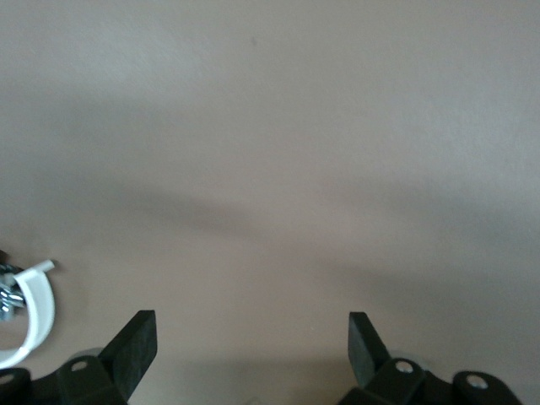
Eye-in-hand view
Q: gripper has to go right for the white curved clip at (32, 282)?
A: no
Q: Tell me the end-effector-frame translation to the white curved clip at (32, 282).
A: left: 23.8 cm, down: 3.1 cm, forward: 16.8 cm
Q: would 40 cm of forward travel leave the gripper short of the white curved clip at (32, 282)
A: no
